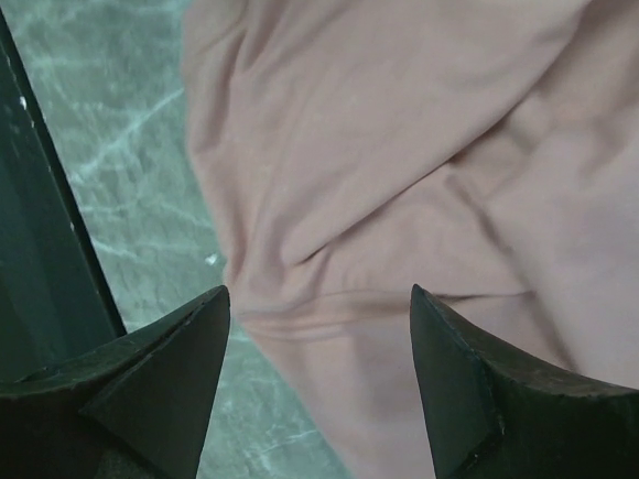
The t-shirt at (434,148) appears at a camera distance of 199 millimetres.
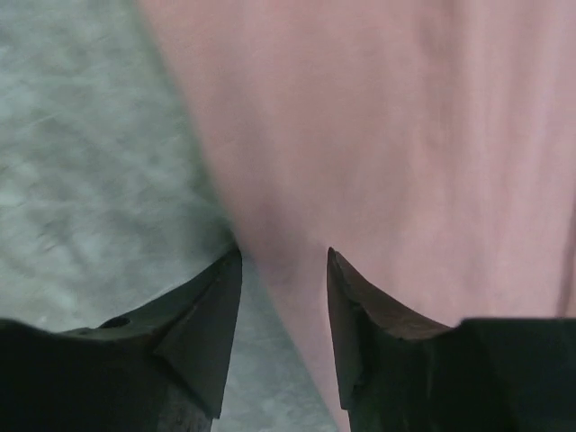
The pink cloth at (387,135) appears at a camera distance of 143 millimetres.
